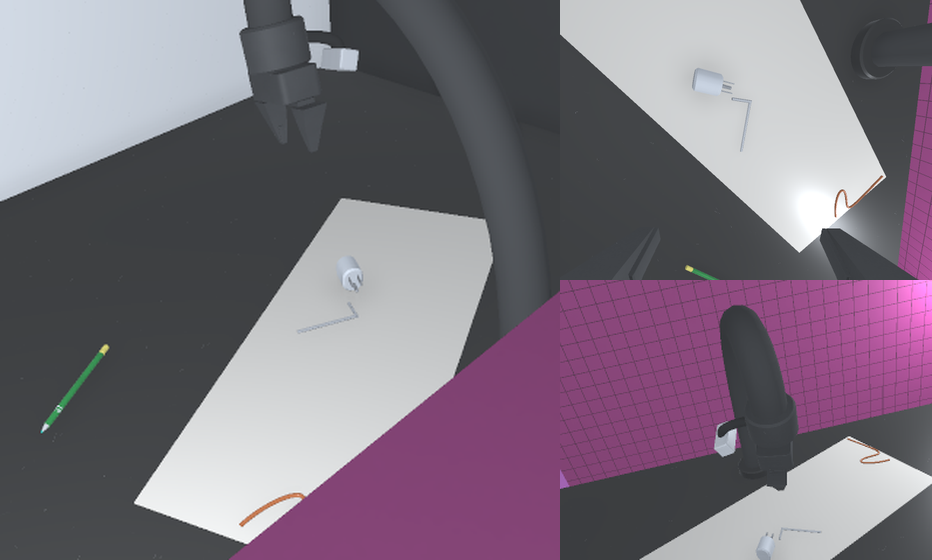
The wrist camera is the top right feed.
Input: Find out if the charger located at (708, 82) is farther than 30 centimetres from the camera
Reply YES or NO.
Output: NO
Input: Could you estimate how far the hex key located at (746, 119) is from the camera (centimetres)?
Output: It's about 30.8 centimetres away.
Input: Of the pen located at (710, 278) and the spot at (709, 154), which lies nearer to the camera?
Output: The nearer one is the spot at (709, 154).
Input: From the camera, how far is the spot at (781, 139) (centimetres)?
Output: Roughly 34.2 centimetres from the viewpoint.
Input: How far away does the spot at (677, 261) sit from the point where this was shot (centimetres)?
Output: 36.0 centimetres.
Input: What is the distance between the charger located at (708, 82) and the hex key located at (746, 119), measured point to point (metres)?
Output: roughly 0.088 metres
